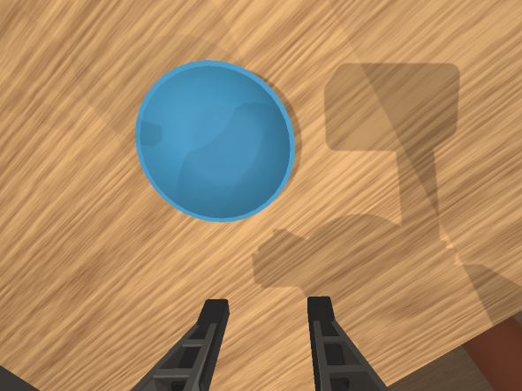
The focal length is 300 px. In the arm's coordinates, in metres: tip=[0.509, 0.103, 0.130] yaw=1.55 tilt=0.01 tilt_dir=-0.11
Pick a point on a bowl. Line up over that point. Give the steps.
Bowl: pixel (215, 141)
Going straight down, the gripper lands at: (277, 205)
Error right in the picture ~ -0.041 m
Error up in the picture ~ 0.051 m
Picture right, in the arm's axes = (cos(yaw), sin(yaw)) = (cos(1.55), sin(1.55)) = (0.021, 1.000)
Picture up, in the arm's axes = (-sin(yaw), cos(yaw)) = (-1.000, 0.021)
Move = error right * picture right + error up * picture up = -0.041 * (0.021, 1.000) + 0.051 * (-1.000, 0.021) = (-0.052, -0.040) m
Goal = tip + move = (0.509, 0.103) + (-0.052, -0.040) = (0.457, 0.063) m
Distance to move = sqrt((-0.052)**2 + (-0.040)**2) = 0.066 m
Lined up before moving (within 0.02 m)? 0.066 >= 0.02, so no
